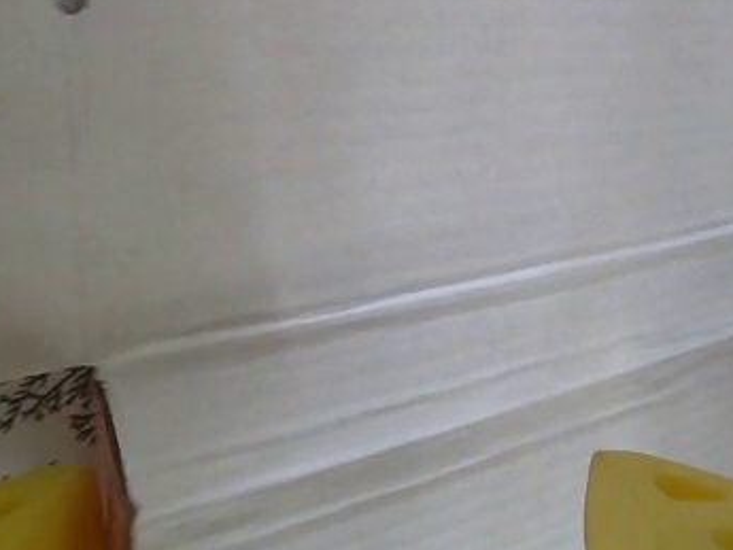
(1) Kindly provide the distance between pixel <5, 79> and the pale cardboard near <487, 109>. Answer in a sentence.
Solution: The 3D distance between pixel <5, 79> and the pale cardboard near <487, 109> comes to 0.076 m.
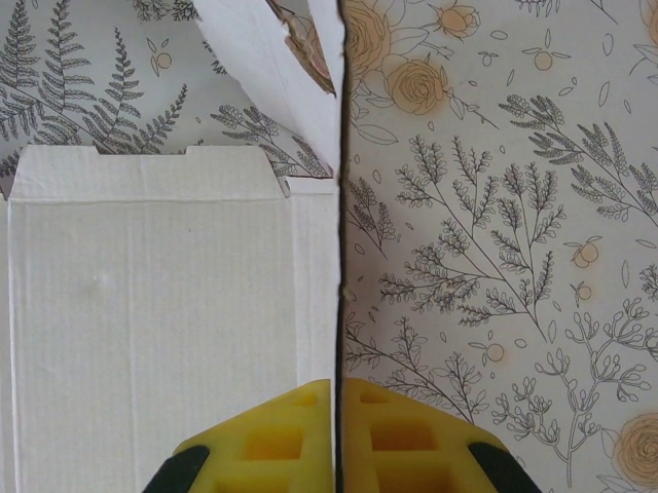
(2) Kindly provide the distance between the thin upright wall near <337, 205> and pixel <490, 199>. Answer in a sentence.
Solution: The 3D distance between the thin upright wall near <337, 205> and pixel <490, 199> comes to 0.077 m.
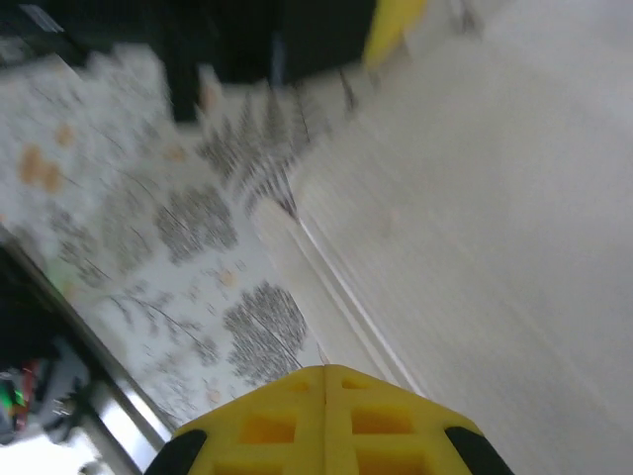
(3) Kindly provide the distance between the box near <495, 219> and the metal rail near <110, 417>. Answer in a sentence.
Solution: The 3D distance between the box near <495, 219> and the metal rail near <110, 417> comes to 0.283 m.
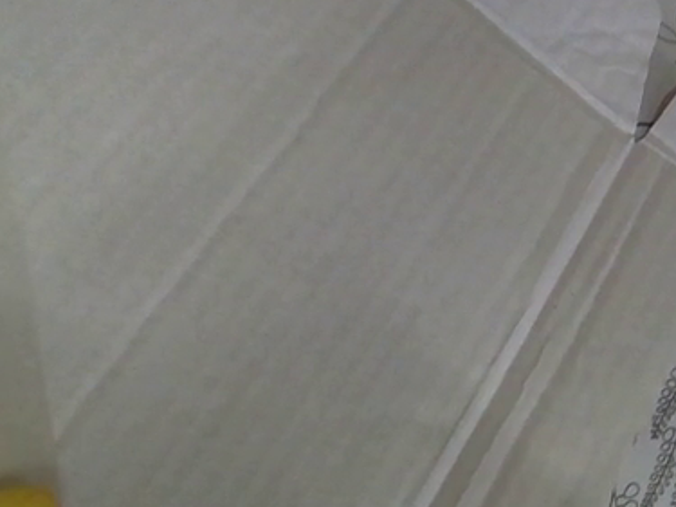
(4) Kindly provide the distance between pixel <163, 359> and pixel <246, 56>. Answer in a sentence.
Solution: The 3D distance between pixel <163, 359> and pixel <246, 56> comes to 0.052 m.
